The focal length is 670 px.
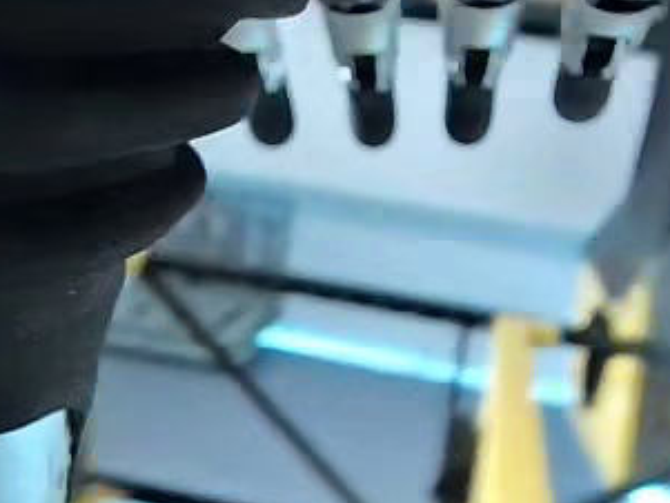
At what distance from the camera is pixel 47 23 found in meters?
0.055

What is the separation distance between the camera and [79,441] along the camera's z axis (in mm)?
87

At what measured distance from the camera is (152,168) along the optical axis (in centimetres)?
7.2

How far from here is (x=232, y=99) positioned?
0.071 metres

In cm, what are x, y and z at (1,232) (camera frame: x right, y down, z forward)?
(-3.0, -0.2, 6.2)

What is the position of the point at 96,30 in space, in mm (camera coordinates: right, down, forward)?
(-20, -19, 58)

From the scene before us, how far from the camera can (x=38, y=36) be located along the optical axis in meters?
0.055

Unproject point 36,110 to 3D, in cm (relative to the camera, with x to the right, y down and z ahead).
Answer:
(-2.4, -1.2, 5.6)

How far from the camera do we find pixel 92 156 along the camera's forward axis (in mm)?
62

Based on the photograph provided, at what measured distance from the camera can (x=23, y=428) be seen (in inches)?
3.06

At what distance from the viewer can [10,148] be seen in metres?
0.056

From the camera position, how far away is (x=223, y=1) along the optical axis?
6.5 cm
